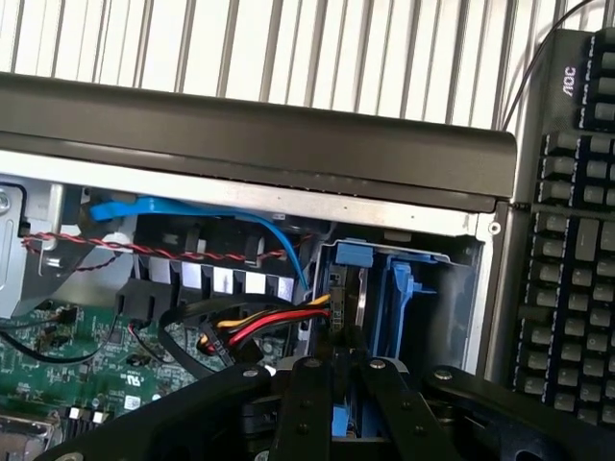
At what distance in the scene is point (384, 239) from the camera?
0.564 feet

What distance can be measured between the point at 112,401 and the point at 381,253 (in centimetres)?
28.3

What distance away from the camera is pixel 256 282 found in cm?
23.4

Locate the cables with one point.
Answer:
[262,323]

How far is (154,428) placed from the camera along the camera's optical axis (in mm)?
75

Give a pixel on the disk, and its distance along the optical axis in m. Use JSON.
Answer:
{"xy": [360, 298], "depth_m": 0.180}

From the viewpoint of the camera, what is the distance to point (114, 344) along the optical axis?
0.32m

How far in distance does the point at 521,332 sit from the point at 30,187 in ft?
1.21

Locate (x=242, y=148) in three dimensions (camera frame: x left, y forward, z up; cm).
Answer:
(2.7, 16.0, 3.7)

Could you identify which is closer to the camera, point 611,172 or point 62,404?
point 611,172

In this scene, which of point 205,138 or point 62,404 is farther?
point 62,404

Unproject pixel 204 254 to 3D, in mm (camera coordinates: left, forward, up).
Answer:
(57, 211, -11)

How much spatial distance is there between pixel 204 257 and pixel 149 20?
260mm

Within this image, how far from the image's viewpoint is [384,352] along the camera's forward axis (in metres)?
0.21

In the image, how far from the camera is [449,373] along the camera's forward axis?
0.347 feet

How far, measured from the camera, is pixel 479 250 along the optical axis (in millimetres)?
162

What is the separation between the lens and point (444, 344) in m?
0.20

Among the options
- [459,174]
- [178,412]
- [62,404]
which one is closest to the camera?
[178,412]

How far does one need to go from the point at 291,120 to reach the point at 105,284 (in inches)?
10.36
